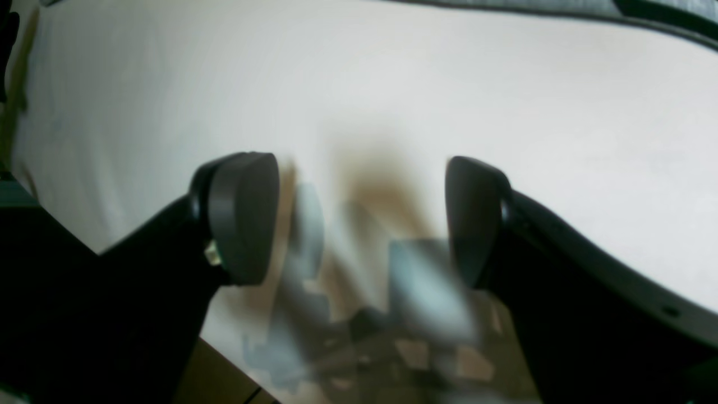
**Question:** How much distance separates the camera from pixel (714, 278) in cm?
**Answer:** 8.6 centimetres

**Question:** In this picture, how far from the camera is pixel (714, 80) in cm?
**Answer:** 8.4 centimetres

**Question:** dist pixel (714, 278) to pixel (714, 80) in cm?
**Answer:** 5.6 centimetres

